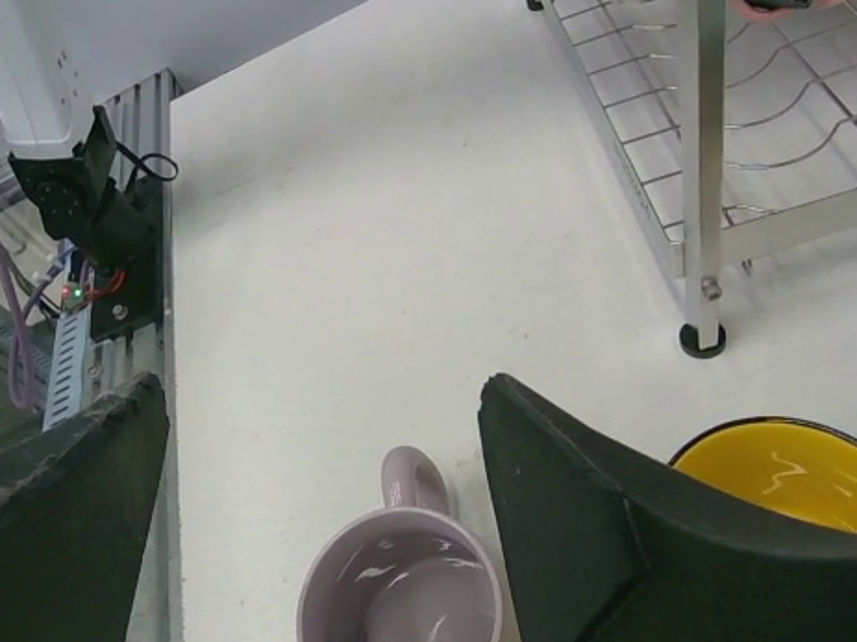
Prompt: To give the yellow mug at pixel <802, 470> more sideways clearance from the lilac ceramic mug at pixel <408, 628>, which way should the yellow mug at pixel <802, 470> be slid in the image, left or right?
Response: right

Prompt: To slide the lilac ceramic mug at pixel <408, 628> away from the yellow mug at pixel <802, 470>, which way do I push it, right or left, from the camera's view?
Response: left

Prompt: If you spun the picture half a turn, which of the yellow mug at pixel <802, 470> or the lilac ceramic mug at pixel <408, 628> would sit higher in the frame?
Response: the lilac ceramic mug

